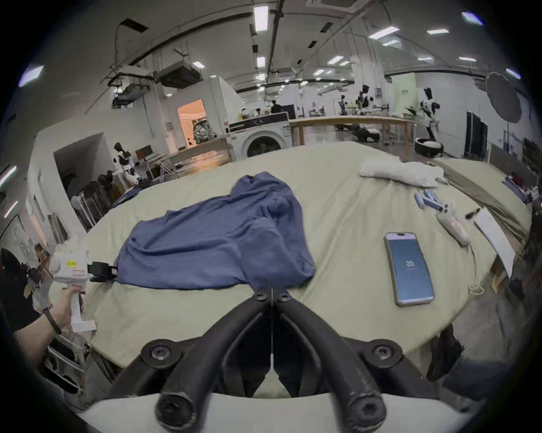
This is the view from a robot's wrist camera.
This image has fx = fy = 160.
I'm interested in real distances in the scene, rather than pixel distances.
Q1. For the log: distance between the spot at pixel (140,230) and the spot at pixel (218,269)? No need to be exact.
A1. Approximately 0.4 meters.

Q2. How much depth separates the spot at pixel (140,230) from the spot at pixel (196,110)? No need to be exact.
A2. Something like 4.6 meters.

Q3. Length of the straight line joining the spot at pixel (394,144) and the spot at pixel (208,83)? No need to be exact.
A3. Somewhere around 6.6 meters.

Q4. From where the camera is, is the spot at pixel (394,144) the more distant one compared to the spot at pixel (218,269)?
A4. yep

Q5. Give me the depth of the spot at pixel (208,83). No need to be exact.
A5. 4.5 meters, roughly.

Q6. Which is further into the scene, the spot at pixel (173,105) or the spot at pixel (337,253)?
A6. I think the spot at pixel (173,105).

Q7. how far apart the spot at pixel (173,105) and the spot at pixel (337,253)
No need to be exact.
A7. approx 7.5 meters

